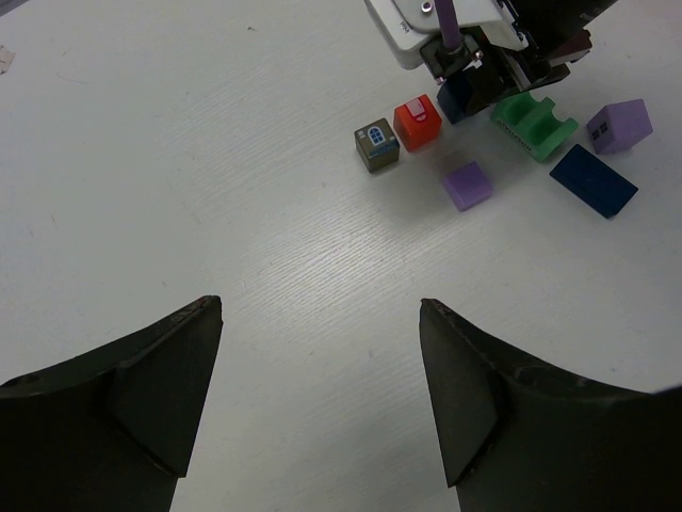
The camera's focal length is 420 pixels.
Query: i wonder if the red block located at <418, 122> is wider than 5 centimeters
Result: no
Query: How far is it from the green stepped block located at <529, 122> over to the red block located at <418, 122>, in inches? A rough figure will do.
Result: roughly 3 inches
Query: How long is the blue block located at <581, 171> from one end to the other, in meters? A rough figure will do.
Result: roughly 0.06 meters
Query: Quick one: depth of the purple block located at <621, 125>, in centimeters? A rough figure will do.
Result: roughly 32 centimeters
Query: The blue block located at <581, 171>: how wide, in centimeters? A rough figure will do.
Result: roughly 3 centimeters
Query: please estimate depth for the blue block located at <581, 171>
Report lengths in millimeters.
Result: roughly 336 millimeters
